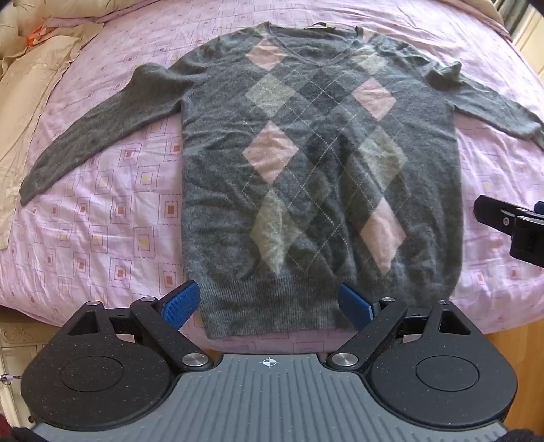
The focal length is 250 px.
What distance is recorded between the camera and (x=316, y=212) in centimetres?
26.7

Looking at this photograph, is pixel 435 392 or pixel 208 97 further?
pixel 208 97

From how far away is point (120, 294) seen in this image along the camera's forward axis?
0.270 metres

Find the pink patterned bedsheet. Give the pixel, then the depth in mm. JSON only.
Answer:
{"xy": [101, 211], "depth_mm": 291}

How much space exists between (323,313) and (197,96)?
0.324 m

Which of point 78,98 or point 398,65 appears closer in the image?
point 398,65

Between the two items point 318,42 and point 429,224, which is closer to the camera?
point 429,224

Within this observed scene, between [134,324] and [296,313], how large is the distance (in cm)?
19.2

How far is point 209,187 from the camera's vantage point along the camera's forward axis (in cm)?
28.1

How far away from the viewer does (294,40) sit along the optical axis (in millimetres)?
334

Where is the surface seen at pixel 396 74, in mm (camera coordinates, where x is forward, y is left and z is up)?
(303, -197, 236)

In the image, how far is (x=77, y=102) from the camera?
0.363 meters

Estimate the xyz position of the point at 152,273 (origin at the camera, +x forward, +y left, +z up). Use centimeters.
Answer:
(27.3, 13.7, -5.4)

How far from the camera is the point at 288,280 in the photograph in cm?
25.7

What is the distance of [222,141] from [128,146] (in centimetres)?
15.0

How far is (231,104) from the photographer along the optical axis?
0.305 metres

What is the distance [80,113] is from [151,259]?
35.0 centimetres

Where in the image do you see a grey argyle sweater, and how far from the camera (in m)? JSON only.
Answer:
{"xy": [306, 163], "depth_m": 0.276}

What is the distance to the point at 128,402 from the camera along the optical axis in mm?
41
